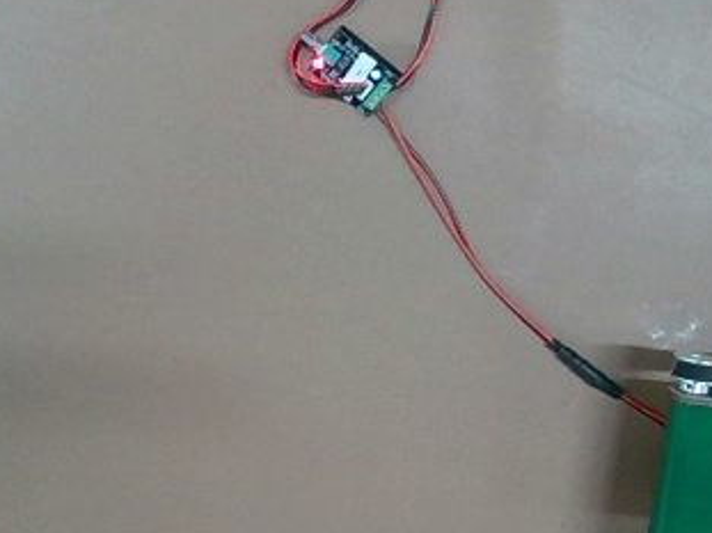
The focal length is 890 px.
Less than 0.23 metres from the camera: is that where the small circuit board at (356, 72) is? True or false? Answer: False.
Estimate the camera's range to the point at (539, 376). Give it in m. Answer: Approx. 0.592 metres.
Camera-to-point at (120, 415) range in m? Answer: Approx. 0.589 metres.
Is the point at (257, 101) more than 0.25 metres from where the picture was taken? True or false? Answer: True.
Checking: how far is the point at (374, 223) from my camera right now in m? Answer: Approx. 0.577 metres.
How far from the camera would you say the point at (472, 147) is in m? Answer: Approx. 0.571 metres.
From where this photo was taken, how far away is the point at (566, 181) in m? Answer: Approx. 0.575 metres.
